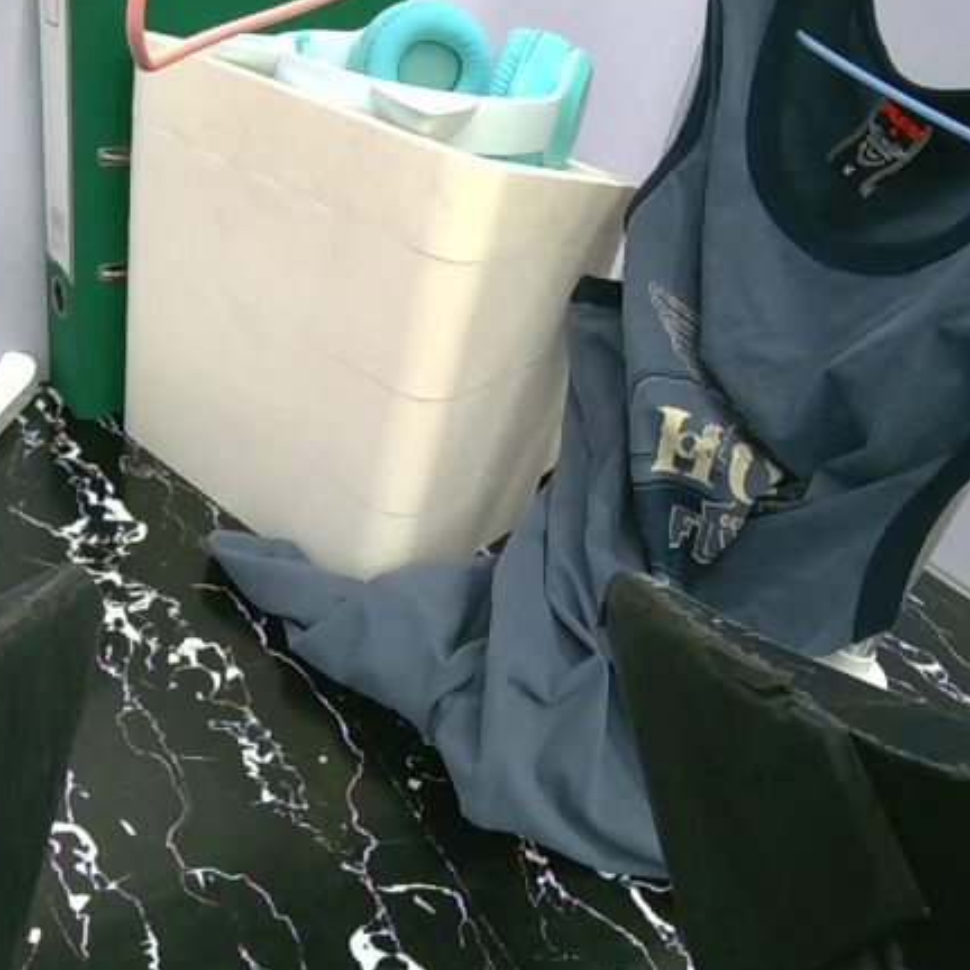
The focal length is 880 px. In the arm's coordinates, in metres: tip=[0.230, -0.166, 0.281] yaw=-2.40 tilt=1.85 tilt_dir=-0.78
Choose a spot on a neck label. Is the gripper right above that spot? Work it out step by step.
Neck label: at (881, 140)
Spot straight below the gripper: below the picture
Gap right in the picture ≈ 0.227 m
Gap up in the picture ≈ 0.298 m
Picture right, in the arm's axes = (cos(yaw), sin(yaw)) = (cos(-2.40), sin(-2.40)) = (-0.737, -0.675)
Picture up, in the arm's axes = (-sin(yaw), cos(yaw)) = (0.675, -0.737)
Move = gap right * picture right + gap up * picture up = 0.227 * (-0.737, -0.675) + 0.298 * (0.675, -0.737) = (0.034, -0.373) m
New position = tip + move = (0.230, -0.166) + (0.034, -0.373) = (0.264, -0.539) m
Distance to move = sqrt(0.034^2 + (-0.373)^2) = 0.375 m
Lined up (within 0.02 m)? 0.375 >= 0.02, so no
